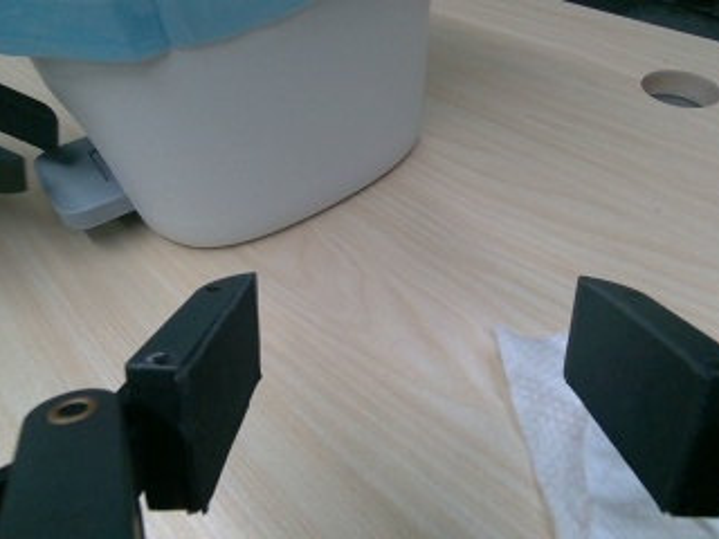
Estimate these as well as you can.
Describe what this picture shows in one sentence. A black gripper is held open over a light wood-grain surface, with a white bin lined with blue material behind it and a white tissue at the lower right.
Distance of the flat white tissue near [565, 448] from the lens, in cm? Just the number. 17.5
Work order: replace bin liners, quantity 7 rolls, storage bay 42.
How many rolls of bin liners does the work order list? The work order lists 7 rolls of bin liners.
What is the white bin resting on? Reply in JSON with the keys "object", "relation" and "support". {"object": "white bin", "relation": "on", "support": "light wooden surface"}
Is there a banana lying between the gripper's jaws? No, there is no banana between the jaws.
